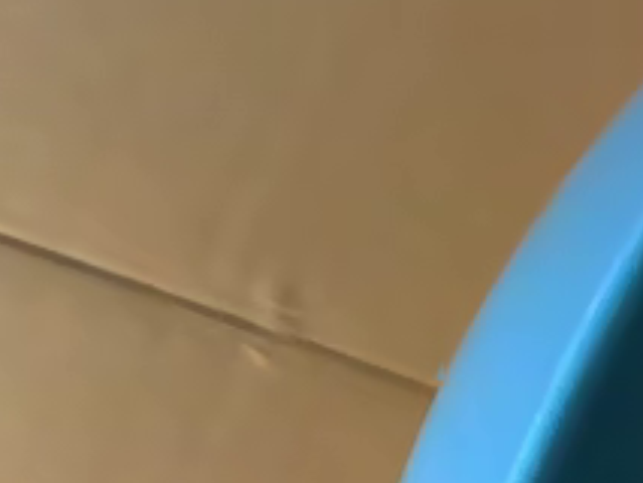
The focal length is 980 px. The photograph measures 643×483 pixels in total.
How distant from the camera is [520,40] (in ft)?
1.527

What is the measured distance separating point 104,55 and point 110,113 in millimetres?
25

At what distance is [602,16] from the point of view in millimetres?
469

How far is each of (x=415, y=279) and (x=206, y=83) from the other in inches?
5.30

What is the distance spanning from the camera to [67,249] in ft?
1.521

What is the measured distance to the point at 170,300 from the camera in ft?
1.549

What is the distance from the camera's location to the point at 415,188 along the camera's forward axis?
1.545 ft

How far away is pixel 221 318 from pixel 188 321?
0.052 feet

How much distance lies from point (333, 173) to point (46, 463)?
201 millimetres

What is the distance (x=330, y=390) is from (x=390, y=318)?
0.048 m

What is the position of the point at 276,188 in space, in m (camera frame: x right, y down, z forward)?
(-0.021, -0.024, 0.465)

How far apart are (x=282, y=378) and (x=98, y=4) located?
7.55 inches

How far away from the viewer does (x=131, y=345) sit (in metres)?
0.475

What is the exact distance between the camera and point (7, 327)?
46.9 centimetres

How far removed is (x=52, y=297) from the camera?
0.467 m

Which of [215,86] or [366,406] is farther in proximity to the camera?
[366,406]

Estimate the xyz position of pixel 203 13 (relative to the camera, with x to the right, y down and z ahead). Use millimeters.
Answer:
(-51, -99, 446)

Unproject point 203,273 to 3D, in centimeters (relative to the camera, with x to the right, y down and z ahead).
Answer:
(-5.6, 1.6, 47.0)

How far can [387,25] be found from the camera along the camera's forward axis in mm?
456
